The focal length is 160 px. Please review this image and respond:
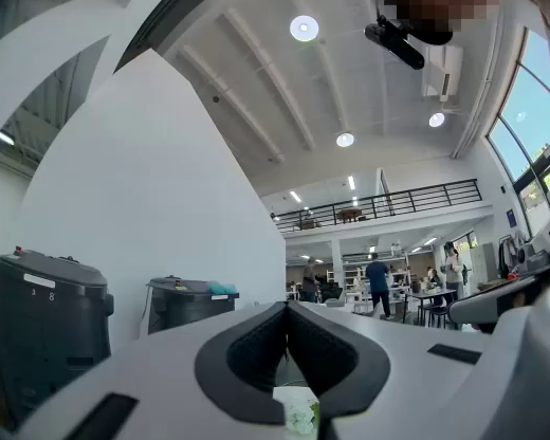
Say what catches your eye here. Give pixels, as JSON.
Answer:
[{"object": "flower", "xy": [298, 413]}]

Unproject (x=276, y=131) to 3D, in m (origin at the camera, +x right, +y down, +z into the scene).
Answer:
(0.033, -3.236, 5.442)

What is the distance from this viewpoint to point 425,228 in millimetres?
3764

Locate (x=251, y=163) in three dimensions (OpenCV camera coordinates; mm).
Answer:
(-1005, -2366, 6477)

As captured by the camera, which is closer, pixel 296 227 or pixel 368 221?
pixel 368 221

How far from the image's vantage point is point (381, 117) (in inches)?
173.19

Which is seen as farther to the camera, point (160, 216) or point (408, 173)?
point (408, 173)

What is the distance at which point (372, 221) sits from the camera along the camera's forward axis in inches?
175.96

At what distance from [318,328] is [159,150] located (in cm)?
202.7

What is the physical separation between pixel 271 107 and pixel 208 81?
204.5 centimetres

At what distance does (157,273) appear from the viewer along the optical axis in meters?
1.26

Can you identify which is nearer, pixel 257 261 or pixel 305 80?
pixel 257 261

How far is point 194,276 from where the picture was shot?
160.2 cm

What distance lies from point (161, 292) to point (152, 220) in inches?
32.34

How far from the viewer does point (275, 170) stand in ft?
22.08

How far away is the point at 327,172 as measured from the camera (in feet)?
19.21

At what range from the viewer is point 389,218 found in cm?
424.1

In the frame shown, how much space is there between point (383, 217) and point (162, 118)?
18.261 feet
